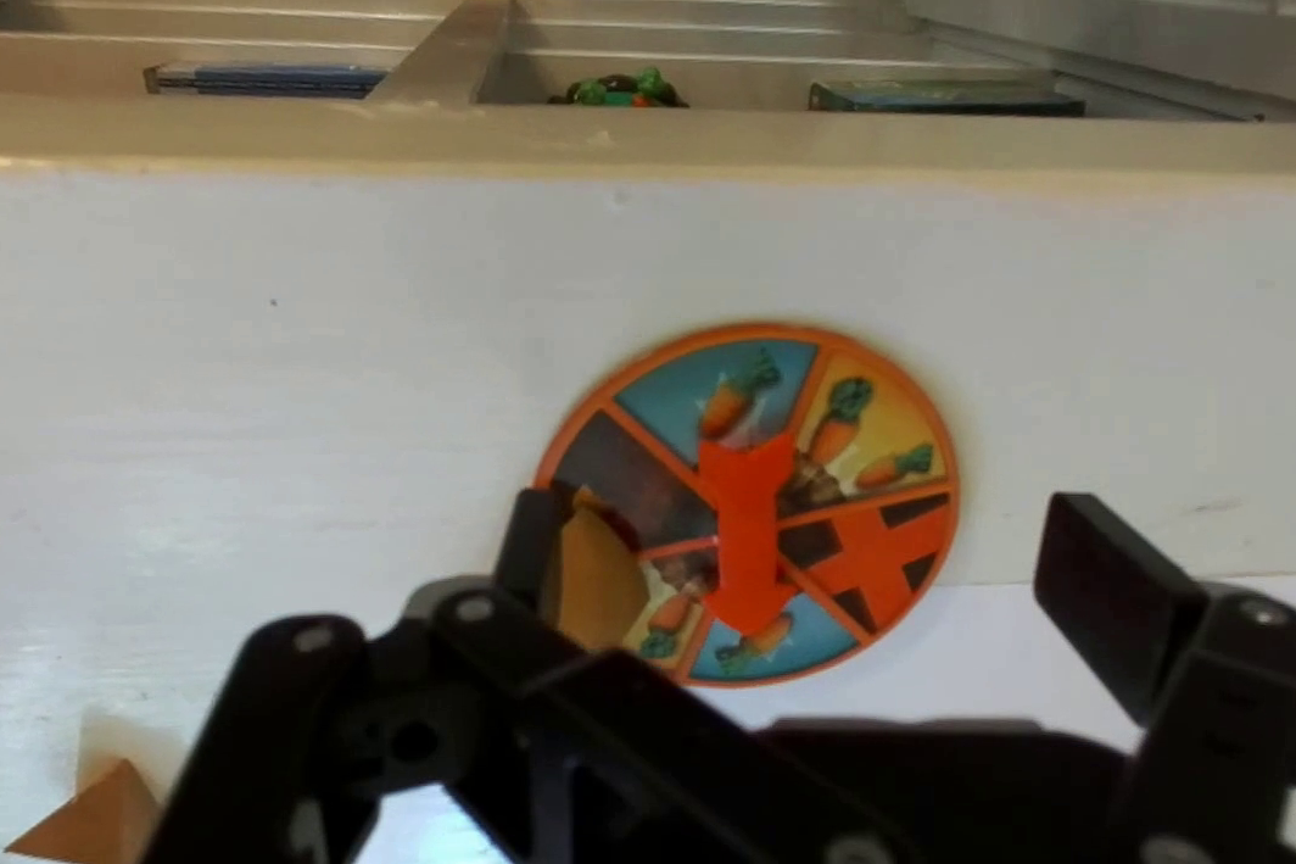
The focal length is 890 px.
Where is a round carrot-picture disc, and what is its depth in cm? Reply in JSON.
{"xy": [866, 548], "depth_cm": 20.8}
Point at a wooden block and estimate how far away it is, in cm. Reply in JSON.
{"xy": [598, 577], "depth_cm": 19.0}
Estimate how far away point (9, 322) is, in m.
0.16
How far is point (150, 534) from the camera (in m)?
0.19
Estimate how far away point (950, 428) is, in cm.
19.6
